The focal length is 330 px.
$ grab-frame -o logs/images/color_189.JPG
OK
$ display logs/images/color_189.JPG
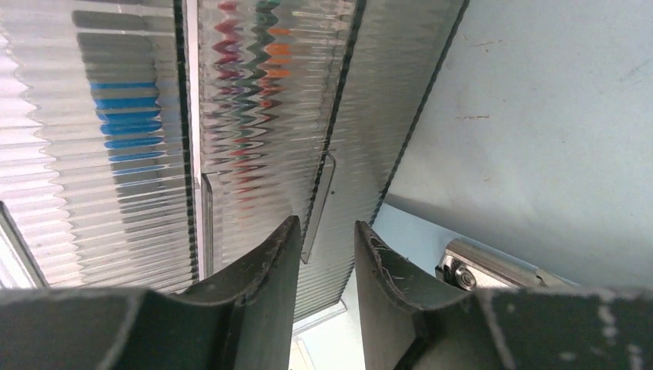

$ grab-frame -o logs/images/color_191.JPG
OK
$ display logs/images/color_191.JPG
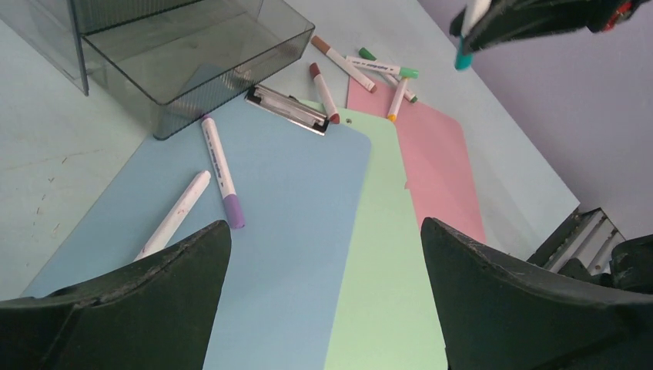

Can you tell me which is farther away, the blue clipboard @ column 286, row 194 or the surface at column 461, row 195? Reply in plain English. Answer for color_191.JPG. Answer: The surface at column 461, row 195 is further.
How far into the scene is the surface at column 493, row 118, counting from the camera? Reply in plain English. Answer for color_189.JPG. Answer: 13.0 cm.
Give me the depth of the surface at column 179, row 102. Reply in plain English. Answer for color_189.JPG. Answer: About 10.4 cm from the camera.
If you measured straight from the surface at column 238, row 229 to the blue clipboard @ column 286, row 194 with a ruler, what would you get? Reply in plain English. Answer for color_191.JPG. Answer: About 6.2 cm, straight-line.
